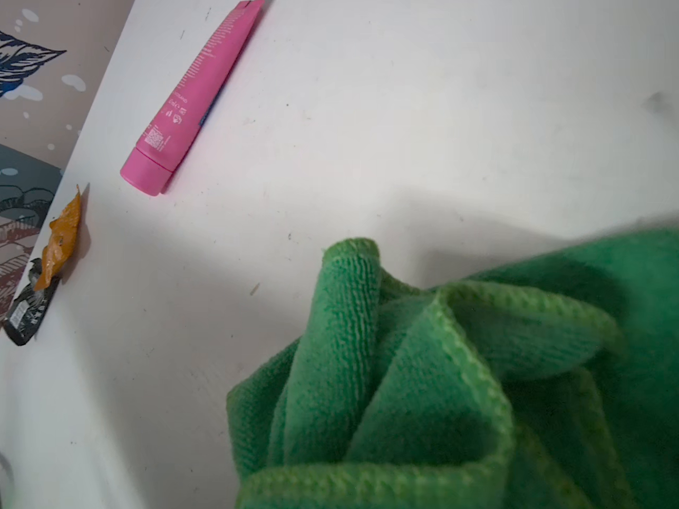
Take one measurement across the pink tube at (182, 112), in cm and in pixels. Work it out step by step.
True size ≈ 13.5 cm
Edges: (137, 188), (251, 0)
Size in pixels = √((251 − 137)² + (188 − 0)²) = 220 px
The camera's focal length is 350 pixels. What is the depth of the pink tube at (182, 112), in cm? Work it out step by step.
Distance = focal length × true size ÷ size in pixels = 350 × 13.5 ÷ 220 = 21.5 cm
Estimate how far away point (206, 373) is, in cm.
17.2
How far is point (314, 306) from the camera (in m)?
0.080
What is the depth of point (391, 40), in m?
0.137
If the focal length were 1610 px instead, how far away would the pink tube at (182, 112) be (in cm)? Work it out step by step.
Distance = focal length × true size ÷ size in pixels = 1610 × 13.5 ÷ 220 = 98.8 cm
